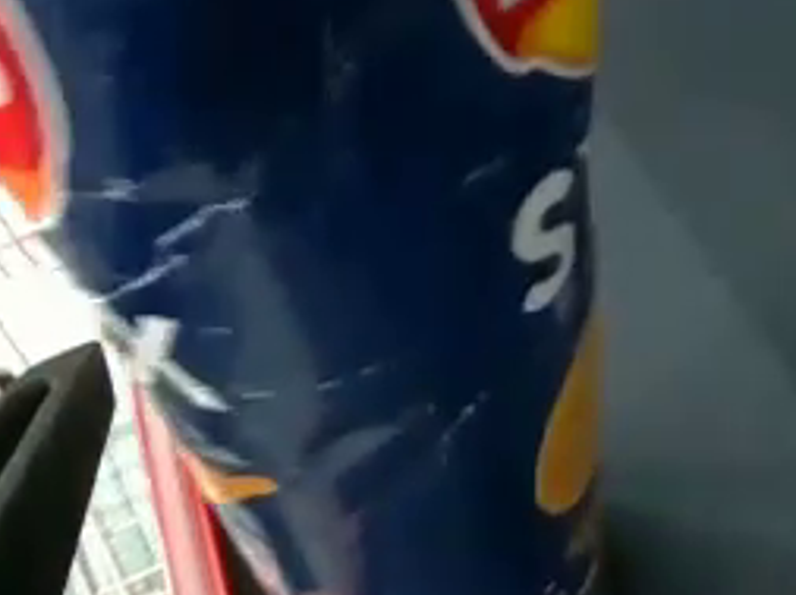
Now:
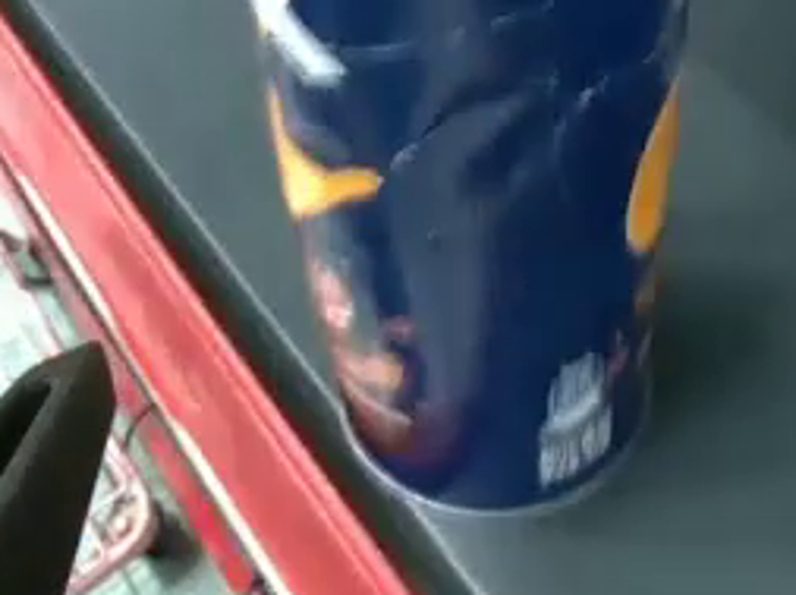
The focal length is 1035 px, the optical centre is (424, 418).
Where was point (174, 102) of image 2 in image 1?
hidden
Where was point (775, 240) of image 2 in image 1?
[734, 498]
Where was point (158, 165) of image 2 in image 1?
hidden
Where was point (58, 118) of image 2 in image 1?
hidden
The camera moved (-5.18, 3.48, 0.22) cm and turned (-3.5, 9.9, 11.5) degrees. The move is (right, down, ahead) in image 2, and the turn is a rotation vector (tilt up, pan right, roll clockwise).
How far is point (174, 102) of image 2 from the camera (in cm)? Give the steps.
Match in image 1: hidden, so can't triangulate
Estimated depth ≈ 28.9 cm
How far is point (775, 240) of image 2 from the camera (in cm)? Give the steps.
Match in image 1: (734, 498)
Lens distortion: small
Corrected for the turn = (734, 498) rotated by (3.5, -9.9, -11.5) degrees = (551, 390)
Disparity in x = 551 - 775 = -224 px
Pixels from centre = 551 - 424 = 127 px
Depth = (focal length × move right - pixels from centre × move ahead) / disparity = (1035 × (-5.18) - 127 × 0.22) / (-224) = (-5361.3 - 27.94) / (-224) = -5389.24 / (-224) = 24.1 cm
